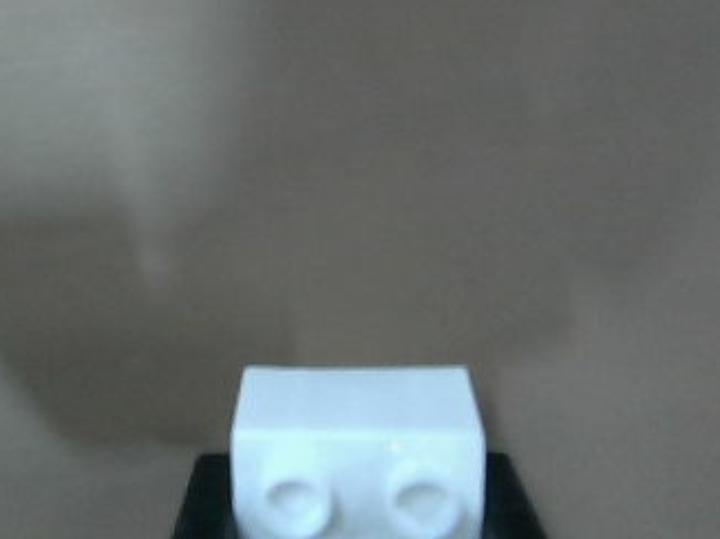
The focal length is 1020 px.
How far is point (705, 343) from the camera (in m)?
0.17
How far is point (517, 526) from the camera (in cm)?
13.1
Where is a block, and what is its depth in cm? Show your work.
Pixel: (354, 462)
Opposite edges: (235, 510), (482, 510)
Apparent size = 482 - 235 = 247 px
Real size ≈ 3.2 cm
Depth = focal length · real size / apparent size = 1020 · 3.2 / 247 = 13.2 cm
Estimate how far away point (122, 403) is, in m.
0.17
